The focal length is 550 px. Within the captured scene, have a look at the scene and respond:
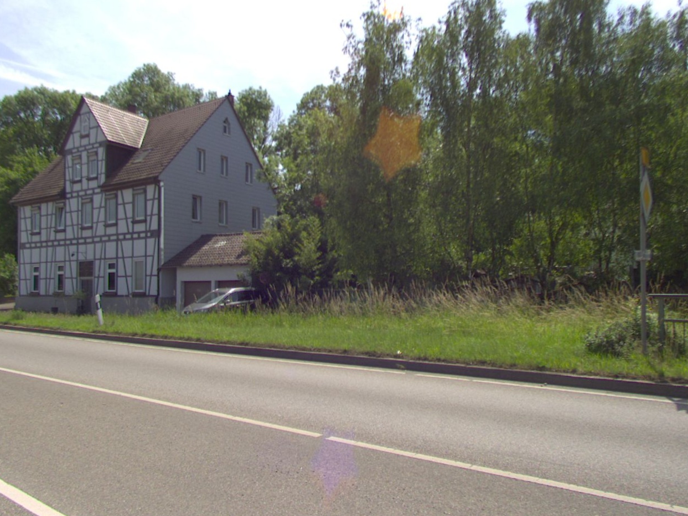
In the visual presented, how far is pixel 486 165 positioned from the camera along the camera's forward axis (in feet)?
57.6

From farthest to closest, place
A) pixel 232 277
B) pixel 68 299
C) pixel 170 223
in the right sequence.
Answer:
pixel 68 299
pixel 170 223
pixel 232 277

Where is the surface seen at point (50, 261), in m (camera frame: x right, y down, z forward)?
(-21.02, 0.22, 38.02)

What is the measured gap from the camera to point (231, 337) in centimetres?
1212

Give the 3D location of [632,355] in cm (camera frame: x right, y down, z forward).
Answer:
(405, 135, 812)

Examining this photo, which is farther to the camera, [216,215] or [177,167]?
[216,215]

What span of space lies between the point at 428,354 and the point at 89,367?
5960mm

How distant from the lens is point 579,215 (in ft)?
59.7

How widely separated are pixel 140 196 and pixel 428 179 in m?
20.9

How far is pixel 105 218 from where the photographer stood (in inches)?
1375

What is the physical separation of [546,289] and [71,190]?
103 ft

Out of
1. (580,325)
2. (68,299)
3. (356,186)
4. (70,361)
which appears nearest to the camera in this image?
(70,361)

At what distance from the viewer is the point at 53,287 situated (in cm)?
3755

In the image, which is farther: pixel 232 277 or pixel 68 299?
pixel 68 299

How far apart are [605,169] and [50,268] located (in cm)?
3513

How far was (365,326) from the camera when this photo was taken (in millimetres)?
12686

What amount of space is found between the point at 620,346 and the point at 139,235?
30.0m

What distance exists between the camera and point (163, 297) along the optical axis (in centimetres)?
3217

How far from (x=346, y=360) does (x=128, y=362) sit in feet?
13.6

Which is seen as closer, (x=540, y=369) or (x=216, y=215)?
(x=540, y=369)

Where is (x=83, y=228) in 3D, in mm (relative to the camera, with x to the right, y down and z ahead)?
(-17542, -1906, 35976)

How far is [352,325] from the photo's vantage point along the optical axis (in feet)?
41.8

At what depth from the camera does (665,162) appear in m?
17.4
